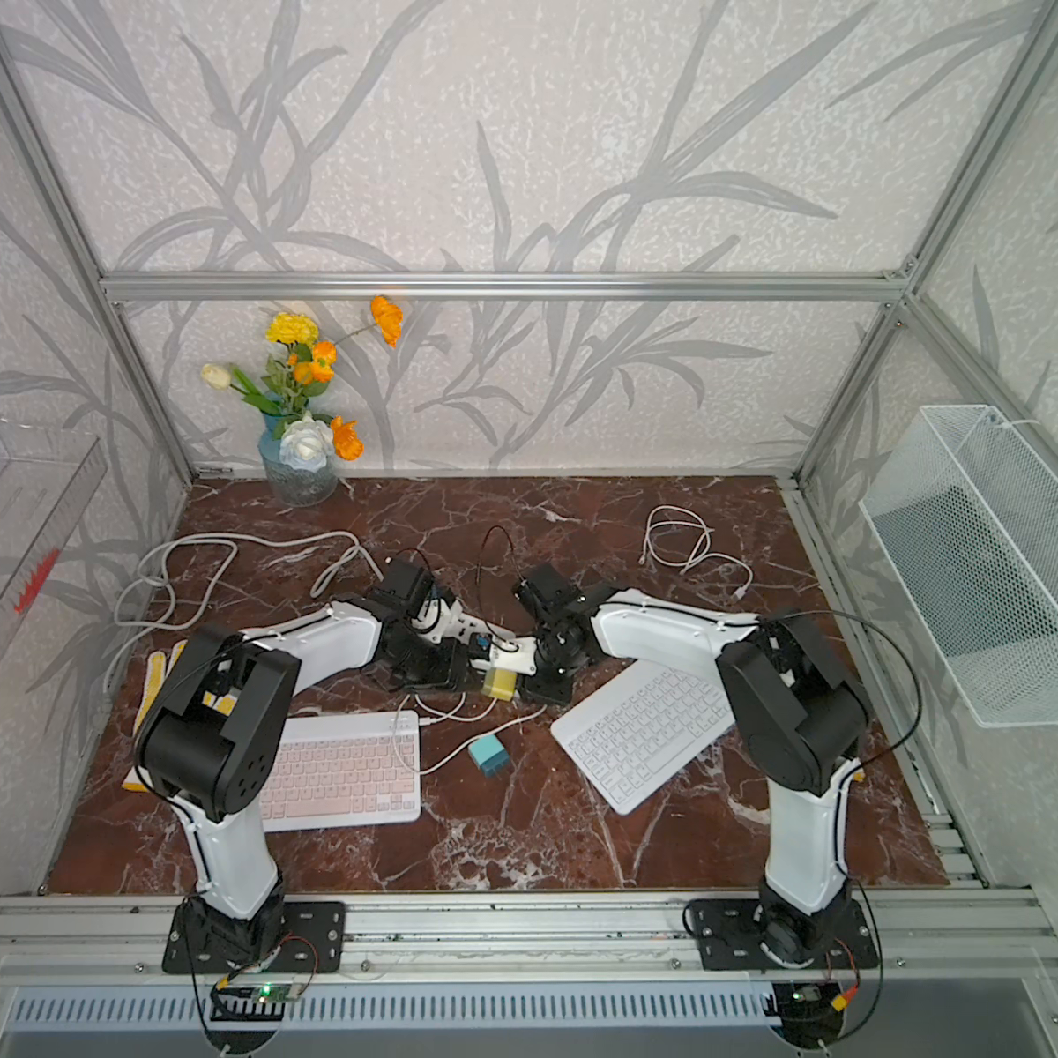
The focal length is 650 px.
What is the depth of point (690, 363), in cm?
110.3
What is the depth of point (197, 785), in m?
0.486
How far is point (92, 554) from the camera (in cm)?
98.7
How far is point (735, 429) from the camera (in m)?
1.207
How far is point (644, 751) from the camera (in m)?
0.893
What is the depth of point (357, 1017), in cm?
70.7
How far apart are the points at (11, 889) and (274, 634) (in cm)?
59.2
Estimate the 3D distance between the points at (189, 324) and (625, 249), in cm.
68.2
